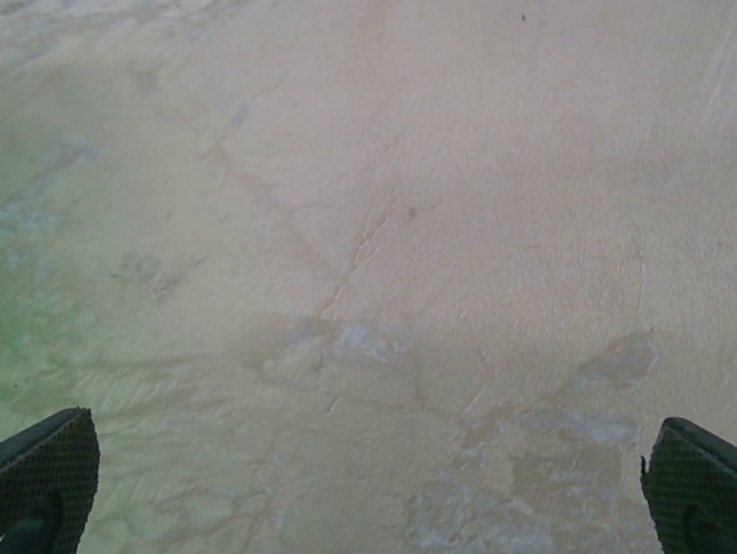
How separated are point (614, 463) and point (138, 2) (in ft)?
1.150

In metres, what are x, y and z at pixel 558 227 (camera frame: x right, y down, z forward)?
(0.068, -0.018, 0.205)

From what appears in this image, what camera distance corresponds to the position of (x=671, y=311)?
0.591 ft

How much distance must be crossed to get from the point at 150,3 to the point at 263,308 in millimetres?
244

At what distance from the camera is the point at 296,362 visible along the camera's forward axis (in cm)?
18.2

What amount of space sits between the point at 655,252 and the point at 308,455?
13.1 cm

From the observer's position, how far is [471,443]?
16.2 cm

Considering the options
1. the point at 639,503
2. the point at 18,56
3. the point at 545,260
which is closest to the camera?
the point at 639,503

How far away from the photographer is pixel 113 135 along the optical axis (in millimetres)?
262

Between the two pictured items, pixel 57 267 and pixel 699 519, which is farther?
pixel 57 267

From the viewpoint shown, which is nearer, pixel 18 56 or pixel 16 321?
pixel 16 321

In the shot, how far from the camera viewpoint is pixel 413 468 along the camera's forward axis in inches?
6.27

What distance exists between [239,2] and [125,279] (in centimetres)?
20.0

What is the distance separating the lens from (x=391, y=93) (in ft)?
0.857

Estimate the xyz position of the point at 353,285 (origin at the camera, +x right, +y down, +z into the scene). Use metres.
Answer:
(-0.005, 0.003, 0.198)

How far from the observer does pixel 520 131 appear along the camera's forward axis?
0.776ft

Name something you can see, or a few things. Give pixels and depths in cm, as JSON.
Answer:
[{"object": "bare counter", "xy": [386, 195], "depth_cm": 22.2}]

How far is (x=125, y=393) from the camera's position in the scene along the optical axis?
0.595 feet
